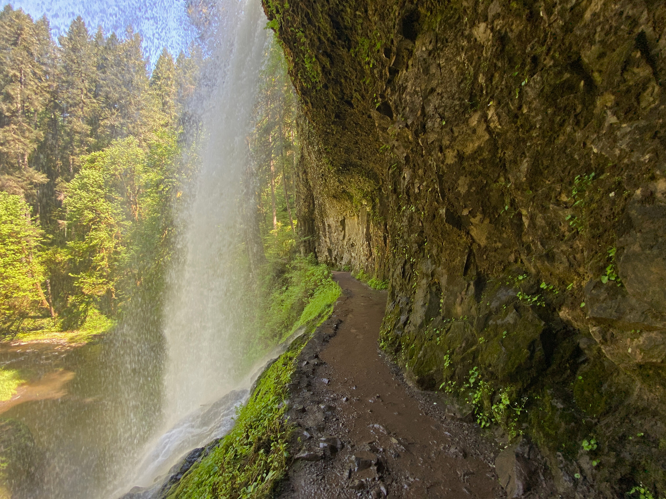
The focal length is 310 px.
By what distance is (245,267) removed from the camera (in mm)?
16828

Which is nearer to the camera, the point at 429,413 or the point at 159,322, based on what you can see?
the point at 429,413

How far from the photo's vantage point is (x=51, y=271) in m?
22.3

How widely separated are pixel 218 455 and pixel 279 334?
8.32m

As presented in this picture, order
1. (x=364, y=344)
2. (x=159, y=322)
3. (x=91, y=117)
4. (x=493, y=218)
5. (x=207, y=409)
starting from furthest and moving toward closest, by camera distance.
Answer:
(x=91, y=117)
(x=159, y=322)
(x=207, y=409)
(x=364, y=344)
(x=493, y=218)

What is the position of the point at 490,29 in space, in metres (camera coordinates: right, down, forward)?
(1.67, -2.34, 3.30)

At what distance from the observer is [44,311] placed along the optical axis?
2156 centimetres

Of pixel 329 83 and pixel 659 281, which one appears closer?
pixel 659 281

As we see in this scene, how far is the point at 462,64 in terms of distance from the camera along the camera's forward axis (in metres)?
3.79

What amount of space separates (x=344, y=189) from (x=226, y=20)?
13.9 metres

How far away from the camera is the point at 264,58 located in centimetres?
1603

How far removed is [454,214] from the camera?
14.5 feet

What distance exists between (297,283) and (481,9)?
1268cm

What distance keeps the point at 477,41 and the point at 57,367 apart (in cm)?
2394

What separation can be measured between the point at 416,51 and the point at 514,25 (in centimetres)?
170

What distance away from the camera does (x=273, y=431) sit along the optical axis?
3.78m

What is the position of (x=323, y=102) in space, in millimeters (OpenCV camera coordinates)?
(-261, -3868, 8172)

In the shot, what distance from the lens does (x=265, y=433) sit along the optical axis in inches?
151

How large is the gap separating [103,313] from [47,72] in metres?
22.8

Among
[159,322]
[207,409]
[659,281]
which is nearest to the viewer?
[659,281]

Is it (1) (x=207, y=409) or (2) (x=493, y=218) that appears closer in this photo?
(2) (x=493, y=218)

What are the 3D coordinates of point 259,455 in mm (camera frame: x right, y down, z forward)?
(-842, 2348, 3529)

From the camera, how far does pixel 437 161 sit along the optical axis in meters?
4.50
